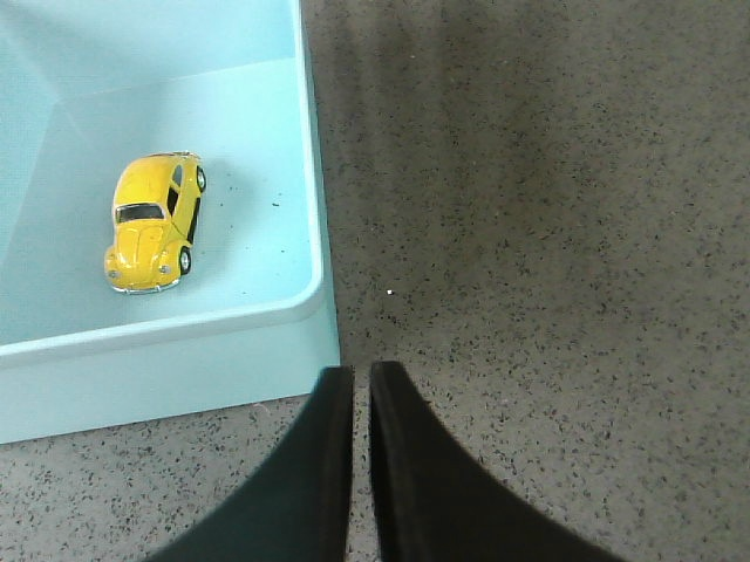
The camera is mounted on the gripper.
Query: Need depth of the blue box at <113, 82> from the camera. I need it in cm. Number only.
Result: 48
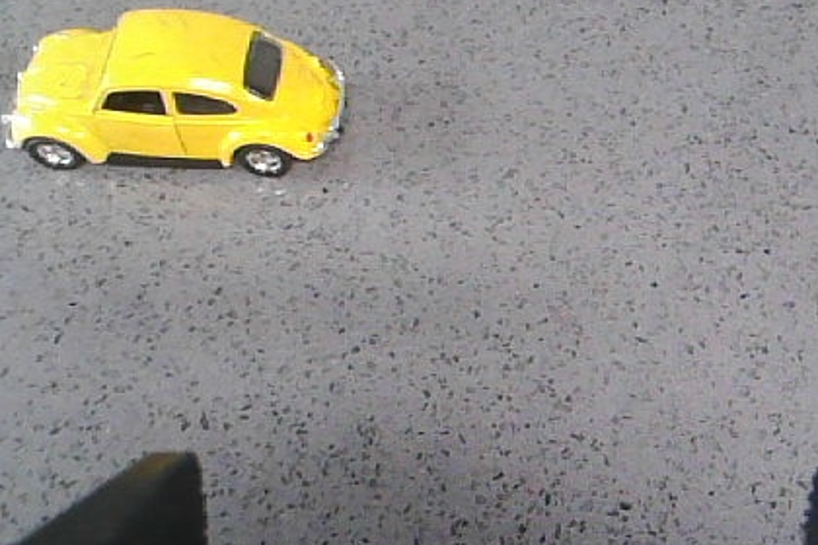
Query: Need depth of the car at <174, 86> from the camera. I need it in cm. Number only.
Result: 30
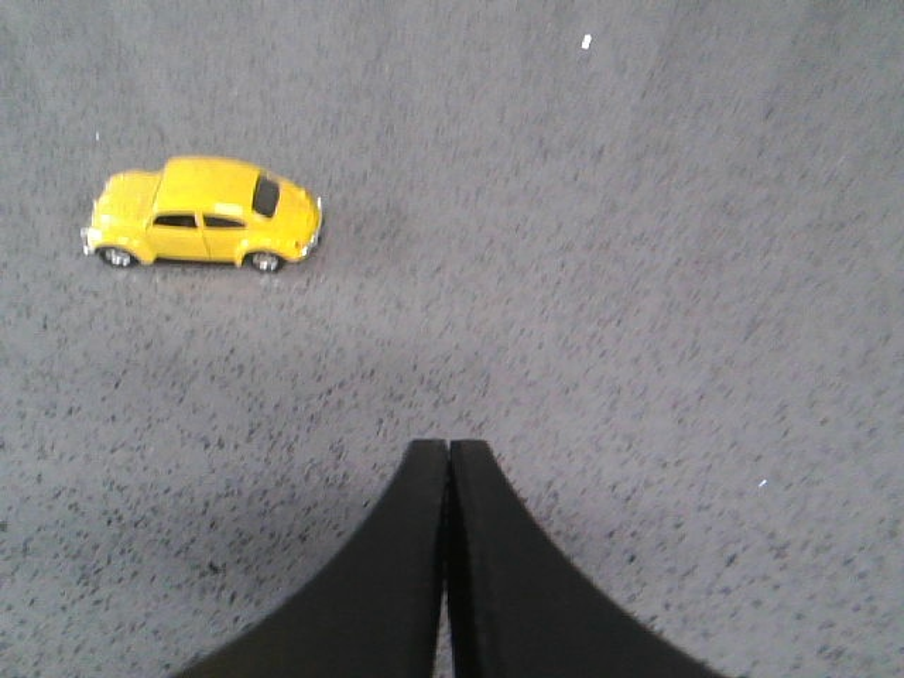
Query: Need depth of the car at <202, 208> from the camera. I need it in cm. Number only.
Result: 32
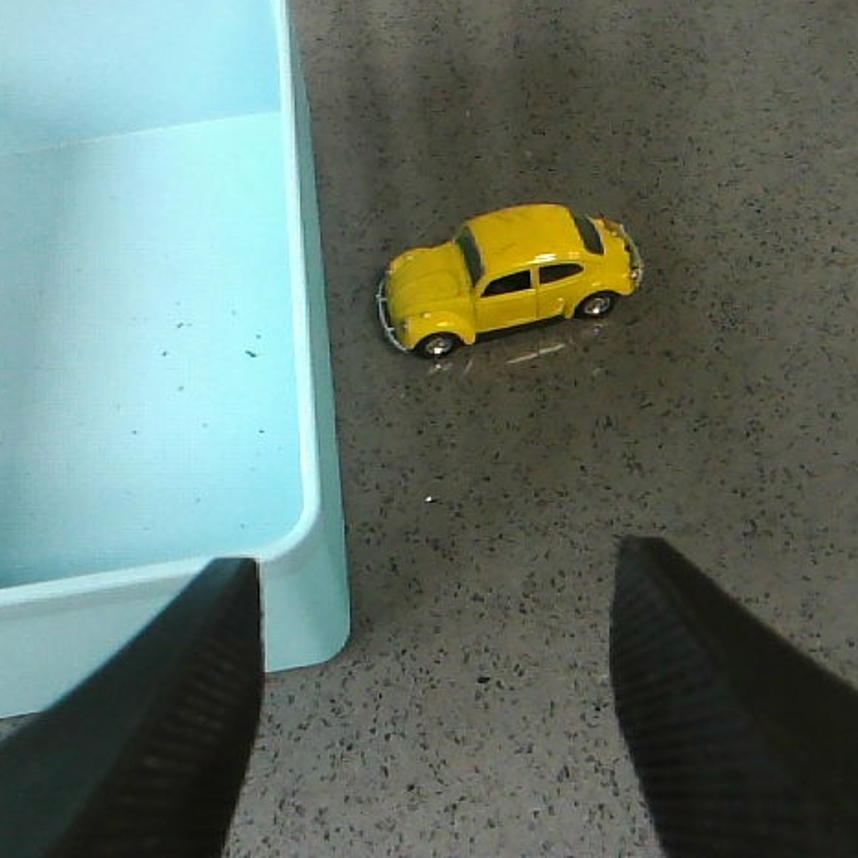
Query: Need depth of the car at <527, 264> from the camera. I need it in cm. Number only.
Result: 36
